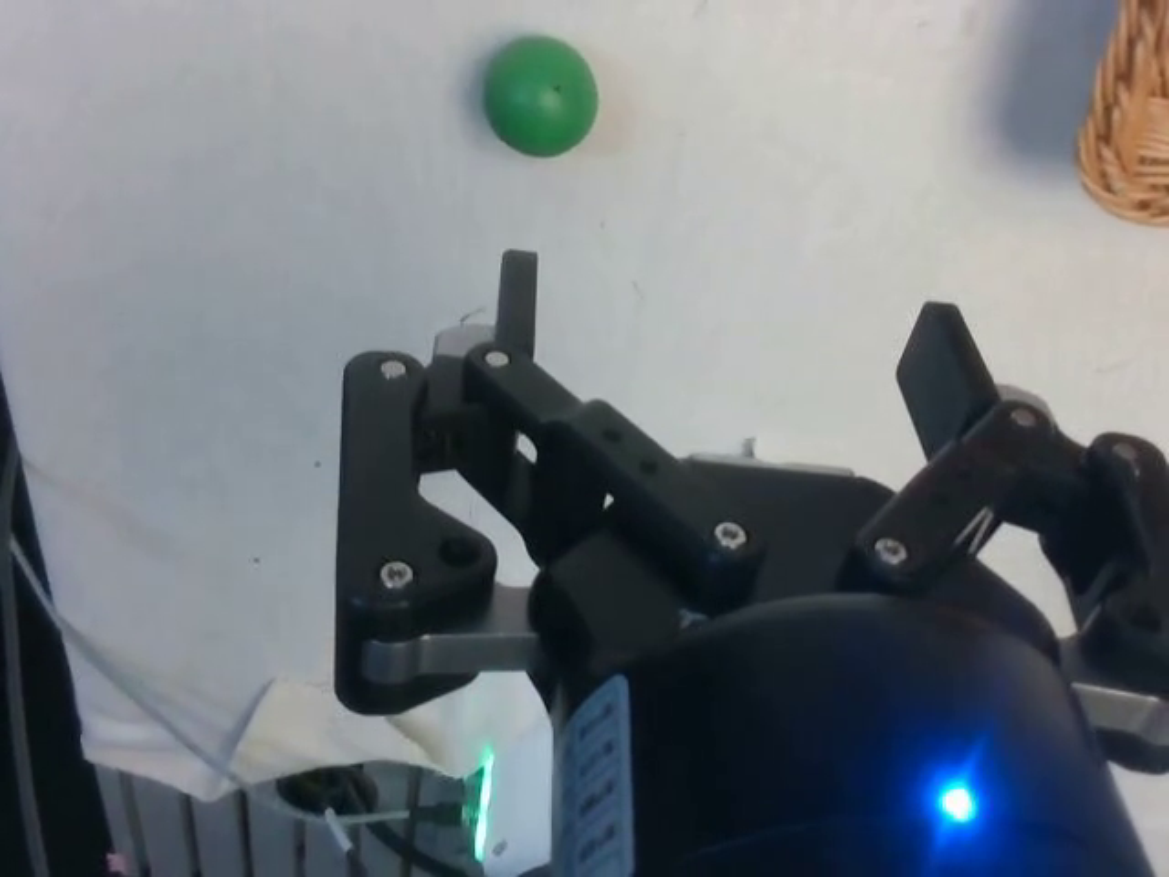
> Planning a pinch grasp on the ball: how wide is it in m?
0.043 metres
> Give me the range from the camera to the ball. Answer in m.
0.409 metres
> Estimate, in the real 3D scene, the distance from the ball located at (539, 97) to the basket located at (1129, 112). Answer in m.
0.204 metres
